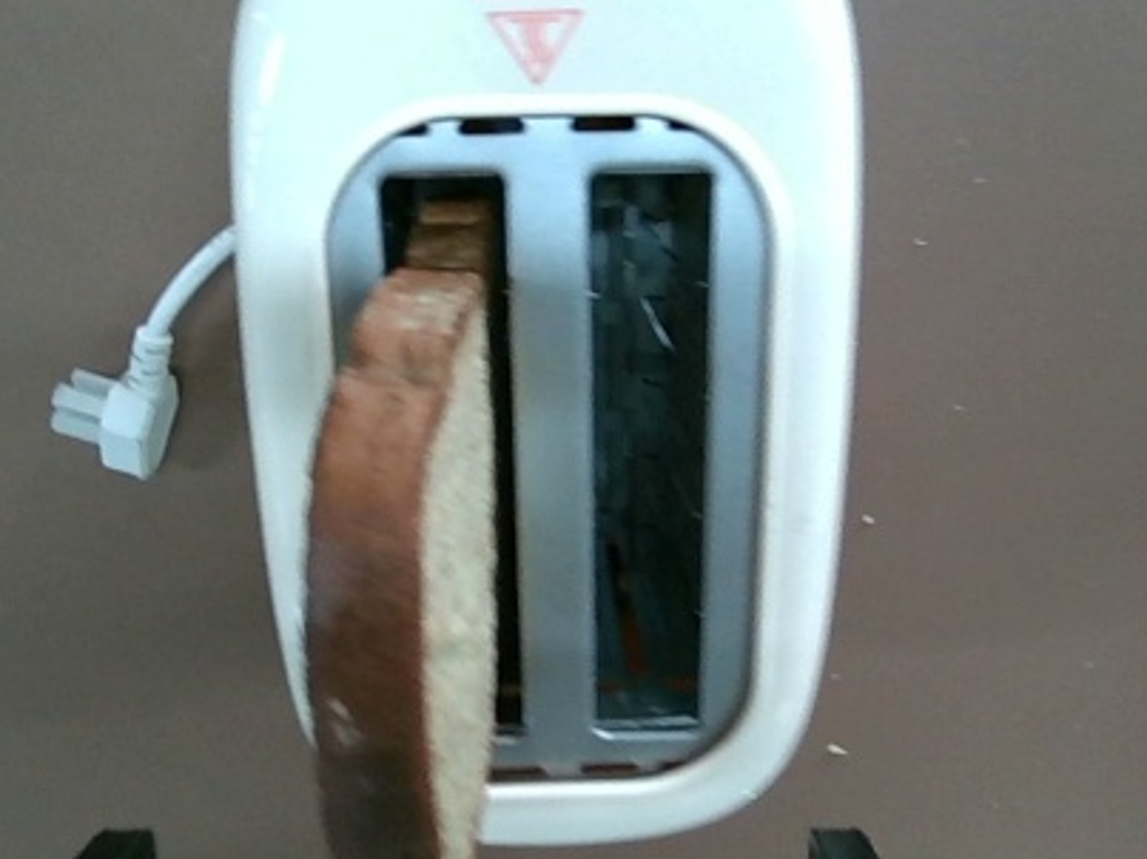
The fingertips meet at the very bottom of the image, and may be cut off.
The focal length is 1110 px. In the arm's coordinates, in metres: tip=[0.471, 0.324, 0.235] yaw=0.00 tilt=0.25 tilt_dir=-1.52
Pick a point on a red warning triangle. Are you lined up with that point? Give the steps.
Red warning triangle: pixel (533, 32)
Going straight down, the gripper lands at: (499, 645)
Offset right in the picture ~ 0.010 m
Offset up in the picture ~ 0.116 m
Picture right, in the arm's axes = (cos(yaw), sin(yaw)) = (cos(0.00), sin(0.00)) = (1.000, 0.000)
Picture up, in the arm's axes = (-sin(yaw), cos(yaw)) = (0.000, 1.000)
Move = offset right * picture right + offset up * picture up = 0.010 * (1.000, 0.000) + 0.116 * (0.000, 1.000) = (0.010, 0.116) m
New position = tip + move = (0.471, 0.324) + (0.010, 0.116) = (0.481, 0.440) m
Length of the move = sqrt(0.010**2 + 0.116**2) = 0.116 m
Lined up (within 0.02 m)? 0.116 >= 0.02, so no
